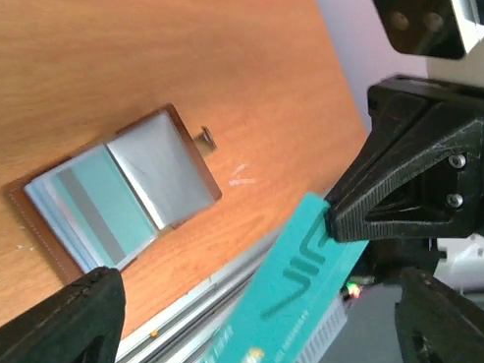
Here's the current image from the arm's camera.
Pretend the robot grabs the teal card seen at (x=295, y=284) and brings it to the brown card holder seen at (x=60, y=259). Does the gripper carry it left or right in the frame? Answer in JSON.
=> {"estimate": "left"}
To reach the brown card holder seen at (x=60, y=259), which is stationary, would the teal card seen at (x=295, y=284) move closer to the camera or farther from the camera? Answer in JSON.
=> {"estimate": "farther"}
